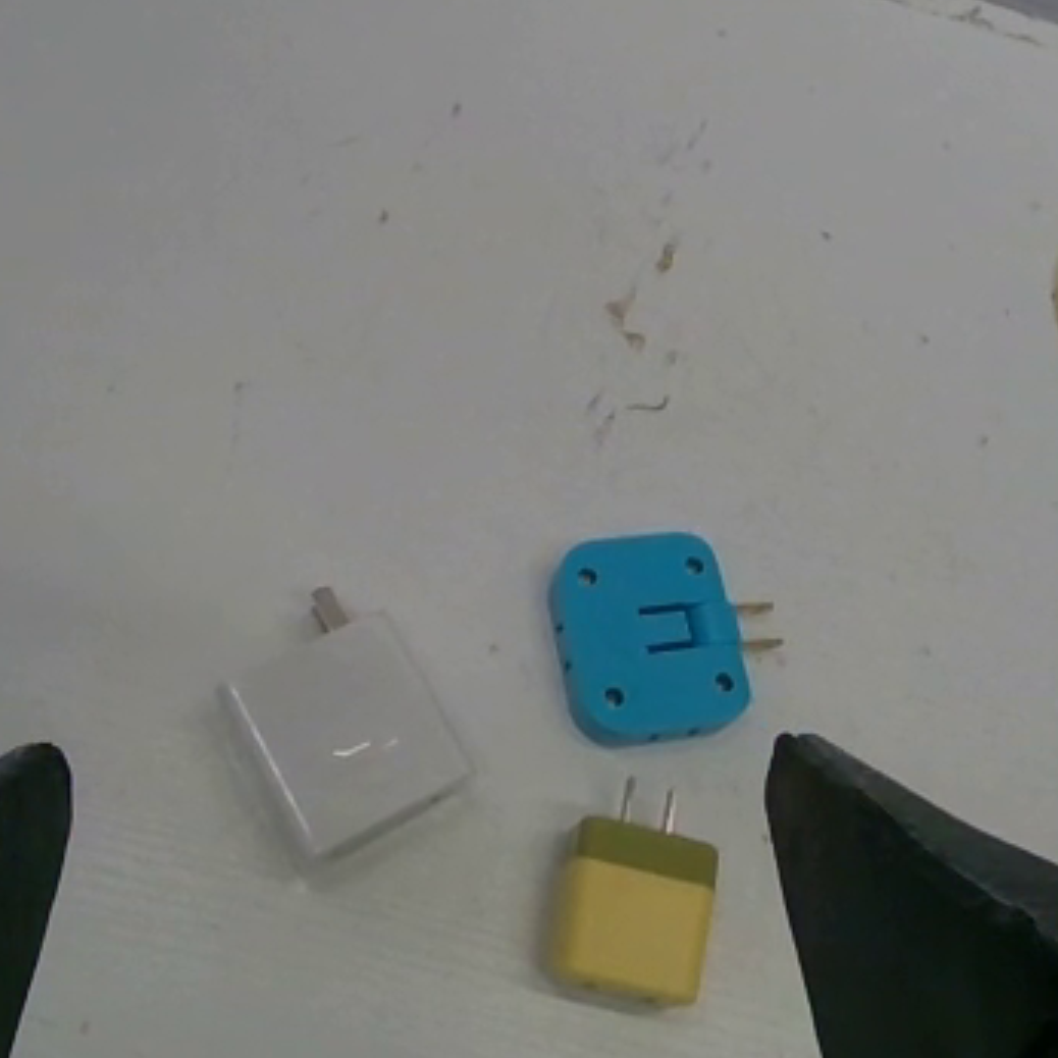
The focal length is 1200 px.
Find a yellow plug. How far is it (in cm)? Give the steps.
Pixel: (634, 894)
Endpoints: (618, 994), (648, 826)
Size in the image = sqrt((648 - 618)^2 + (994 - 826)^2) = 171 px
Physical size ≈ 4.5 cm
Depth = focal length * physical size / size in the image = 1200 * 4.5 / 171 = 31.6 cm
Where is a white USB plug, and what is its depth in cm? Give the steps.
Pixel: (350, 735)
Endpoints: (298, 650), (393, 824)
Size in the image = sqrt((393 - 298)^2 + (824 - 650)^2) = 198 px
Physical size ≈ 5.6 cm
Depth = focal length * physical size / size in the image = 1200 * 5.6 / 198 = 33.9 cm
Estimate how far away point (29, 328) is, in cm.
39.9
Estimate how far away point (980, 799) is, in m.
0.38
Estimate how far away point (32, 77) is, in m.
0.44
